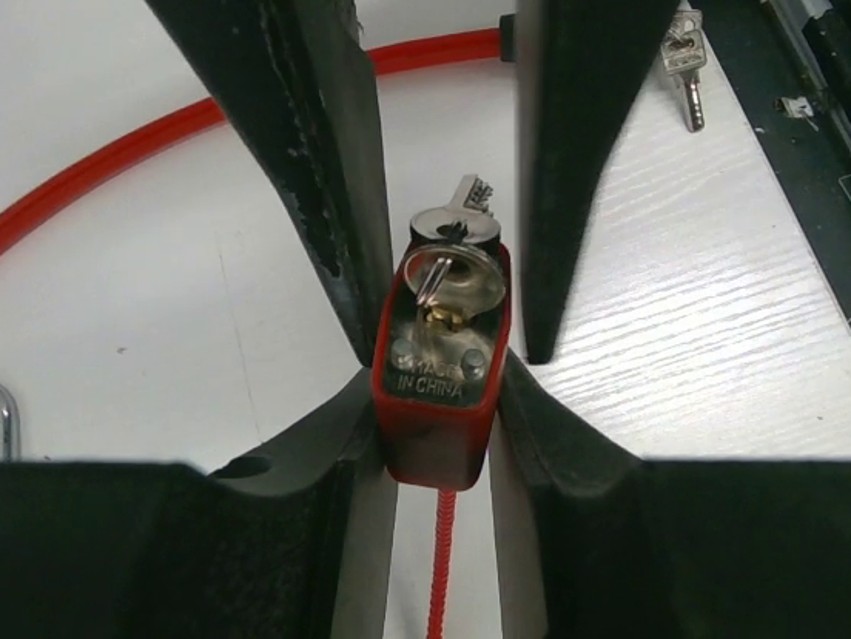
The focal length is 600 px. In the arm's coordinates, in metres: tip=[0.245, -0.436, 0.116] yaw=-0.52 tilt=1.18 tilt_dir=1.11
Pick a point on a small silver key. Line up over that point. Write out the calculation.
Small silver key: pixel (682, 48)
Going straight down, the gripper lands at: (443, 352)
Error right in the image ≈ 0.087 m
Error up in the image ≈ 0.138 m
Image right, in the arm's axes = (cos(yaw), sin(yaw)) = (cos(-0.52), sin(-0.52)) = (0.868, -0.497)
Image up, in the arm's axes = (-sin(yaw), cos(yaw)) = (0.497, 0.868)
Move = error right × image right + error up × image up = 0.087 × (0.868, -0.497) + 0.138 × (0.497, 0.868) = (0.144, 0.077) m
Target = tip + move = (0.245, -0.436) + (0.144, 0.077) = (0.389, -0.359) m
Distance to move = √(0.144² + 0.077²) = 0.163 m
Lined up before the move (within 0.02 m)? 0.163 ≥ 0.02, so no
